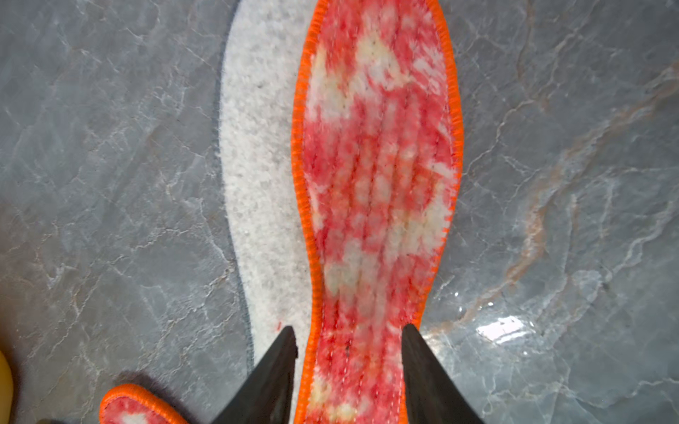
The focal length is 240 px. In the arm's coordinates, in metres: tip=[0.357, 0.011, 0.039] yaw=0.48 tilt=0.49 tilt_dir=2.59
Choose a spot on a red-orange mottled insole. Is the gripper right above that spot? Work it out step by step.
Red-orange mottled insole: pixel (378, 117)
Where the gripper would land: (358, 313)
Offset right in the picture ≈ 0.009 m
Offset up in the picture ≈ 0.088 m
Picture right, in the arm's axes = (cos(yaw), sin(yaw)) = (cos(0.48), sin(0.48)) = (0.887, 0.462)
Picture up, in the arm's axes = (-sin(yaw), cos(yaw)) = (-0.462, 0.887)
Move = offset right × picture right + offset up × picture up = 0.009 × (0.887, 0.462) + 0.088 × (-0.462, 0.887) = (-0.033, 0.082) m
Goal = tip + move = (0.357, 0.011) + (-0.033, 0.082) = (0.324, 0.093) m
Length of the move = √((-0.033)² + 0.082²) = 0.088 m
Lined up (within 0.02 m)? 0.088 ≥ 0.02, so no
